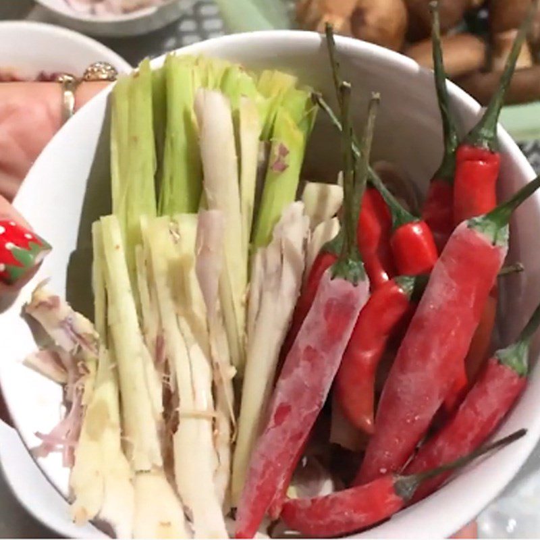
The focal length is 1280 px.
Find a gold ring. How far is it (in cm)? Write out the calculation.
Position in the image: (100, 72)
Edges: (84, 73), (117, 72)
Size in the image = √((117 − 84)² + (73 − 72)²) = 33 px
Physical size ≈ 1.4 cm
Depth = focal length × physical size / size in the image = 1280 × 1.4 / 33 = 54.3 cm
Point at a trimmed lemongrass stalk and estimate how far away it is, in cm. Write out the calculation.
Position in the image: (102, 432)
Edges: (96, 221), (118, 537)
Size in the image = √((118 − 96)² + (537 − 221)²) = 317 px
Physical size ≈ 10.2 cm
Depth = focal length × physical size / size in the image = 1280 × 10.2 / 317 = 41.2 cm
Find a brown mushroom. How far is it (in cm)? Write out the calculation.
Position in the image: (453, 53)
Edges: (405, 52), (485, 54)
Size in the image = √((485 − 405)² + (54 − 52)²) = 80 px
Physical size ≈ 3.3 cm
Depth = focal length × physical size / size in the image = 1280 × 3.3 / 80 = 52.8 cm
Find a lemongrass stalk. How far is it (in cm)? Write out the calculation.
Position in the image: (268, 327)
Edges: (234, 501), (297, 202)
Size in the image = √((297 − 234)² + (501 − 202)²) = 306 px
Physical size ≈ 10.1 cm
Depth = focal length × physical size / size in the image = 1280 × 10.1 / 306 = 42.2 cm
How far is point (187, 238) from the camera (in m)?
0.43
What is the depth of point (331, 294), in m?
0.39
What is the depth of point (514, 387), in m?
0.40
